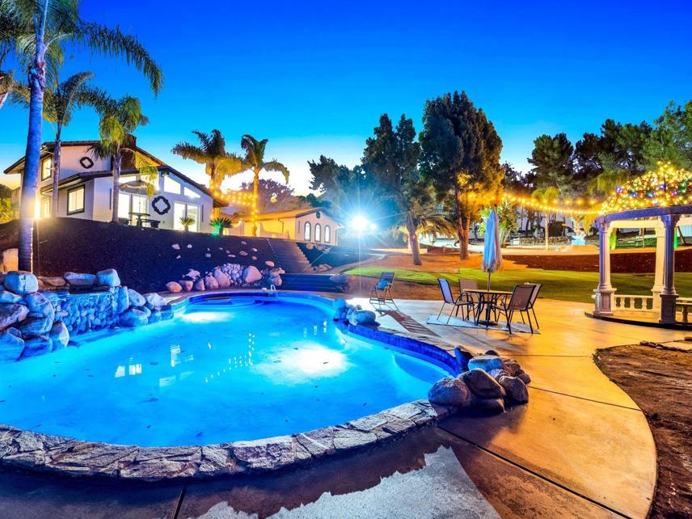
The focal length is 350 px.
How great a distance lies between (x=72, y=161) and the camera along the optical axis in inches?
915

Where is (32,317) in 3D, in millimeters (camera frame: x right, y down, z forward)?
(-5987, 1103, 6482)

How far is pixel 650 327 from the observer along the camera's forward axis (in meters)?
8.11

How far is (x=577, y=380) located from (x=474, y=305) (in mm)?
4261

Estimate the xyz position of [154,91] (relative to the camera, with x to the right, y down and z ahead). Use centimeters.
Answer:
(-683, -597, 1217)

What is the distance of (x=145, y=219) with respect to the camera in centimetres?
2213

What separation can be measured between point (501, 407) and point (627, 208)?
8.66 metres

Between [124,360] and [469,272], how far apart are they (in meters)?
18.4

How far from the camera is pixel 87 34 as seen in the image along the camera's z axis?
35.8 ft

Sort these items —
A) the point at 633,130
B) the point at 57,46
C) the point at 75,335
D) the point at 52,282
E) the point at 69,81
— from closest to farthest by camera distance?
the point at 75,335 < the point at 52,282 < the point at 57,46 < the point at 69,81 < the point at 633,130

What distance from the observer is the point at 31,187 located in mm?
9085

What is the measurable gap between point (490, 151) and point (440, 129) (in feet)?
14.1

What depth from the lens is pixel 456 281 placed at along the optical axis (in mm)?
17416

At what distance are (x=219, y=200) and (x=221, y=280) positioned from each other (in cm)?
1414

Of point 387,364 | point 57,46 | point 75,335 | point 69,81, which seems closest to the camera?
point 387,364

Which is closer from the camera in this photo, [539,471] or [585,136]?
[539,471]

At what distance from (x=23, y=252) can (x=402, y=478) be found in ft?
36.8

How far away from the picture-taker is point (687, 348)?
19.6 ft

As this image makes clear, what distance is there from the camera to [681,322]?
8.10 meters

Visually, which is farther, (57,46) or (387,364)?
(57,46)

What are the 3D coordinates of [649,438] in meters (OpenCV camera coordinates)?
(2.48, 1.47, 2.93)

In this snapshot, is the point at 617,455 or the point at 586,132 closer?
the point at 617,455

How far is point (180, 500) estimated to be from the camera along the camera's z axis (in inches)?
80.3
